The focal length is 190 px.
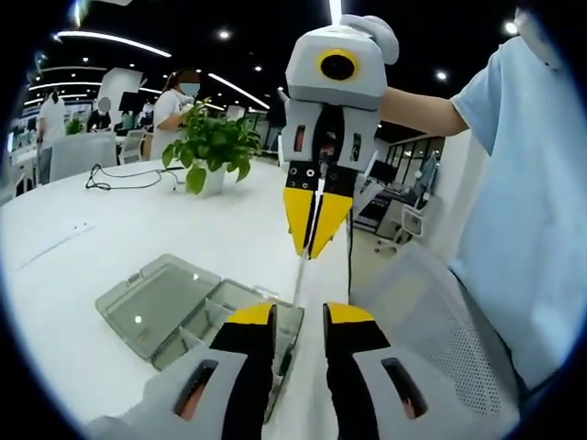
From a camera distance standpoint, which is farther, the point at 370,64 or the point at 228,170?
the point at 228,170

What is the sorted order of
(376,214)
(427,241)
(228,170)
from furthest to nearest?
(376,214)
(427,241)
(228,170)

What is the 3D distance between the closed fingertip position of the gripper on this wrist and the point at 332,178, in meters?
0.090

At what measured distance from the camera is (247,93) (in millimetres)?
4321

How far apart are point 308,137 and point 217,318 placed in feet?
0.794

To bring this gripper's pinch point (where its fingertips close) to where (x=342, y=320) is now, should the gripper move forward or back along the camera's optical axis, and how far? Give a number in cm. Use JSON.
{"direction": "back", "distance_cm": 2.9}

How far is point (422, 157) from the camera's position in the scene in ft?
12.256

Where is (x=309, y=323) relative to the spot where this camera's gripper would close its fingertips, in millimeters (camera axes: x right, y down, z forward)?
(13, 98, 146)

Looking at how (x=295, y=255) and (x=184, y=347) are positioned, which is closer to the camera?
(x=184, y=347)

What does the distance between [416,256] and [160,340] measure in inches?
14.31

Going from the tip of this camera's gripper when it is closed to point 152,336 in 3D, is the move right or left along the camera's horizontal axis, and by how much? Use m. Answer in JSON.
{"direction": "left", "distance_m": 0.157}

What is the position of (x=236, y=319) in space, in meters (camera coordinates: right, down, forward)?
(-0.031, 0.051, 0.085)

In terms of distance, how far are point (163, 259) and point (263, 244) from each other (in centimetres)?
23.6

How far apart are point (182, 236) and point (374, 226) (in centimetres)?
309.0

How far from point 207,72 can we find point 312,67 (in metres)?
5.447

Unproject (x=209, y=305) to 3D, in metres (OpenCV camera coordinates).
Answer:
(-0.110, 0.107, 0.204)

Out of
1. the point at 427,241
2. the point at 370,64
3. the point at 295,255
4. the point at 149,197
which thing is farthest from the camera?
the point at 427,241

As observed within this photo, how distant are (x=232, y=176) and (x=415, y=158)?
185.49 inches

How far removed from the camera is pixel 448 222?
67.91 inches

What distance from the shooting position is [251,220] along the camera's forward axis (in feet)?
1.792

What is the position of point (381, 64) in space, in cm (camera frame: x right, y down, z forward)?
(5.7, -10.7, 9.3)

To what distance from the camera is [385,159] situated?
5332mm

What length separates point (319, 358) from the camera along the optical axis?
0.665ft

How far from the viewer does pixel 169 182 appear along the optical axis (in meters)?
0.641

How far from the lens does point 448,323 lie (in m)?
0.155

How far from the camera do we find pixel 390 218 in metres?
2.798

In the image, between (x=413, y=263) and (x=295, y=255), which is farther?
(x=295, y=255)
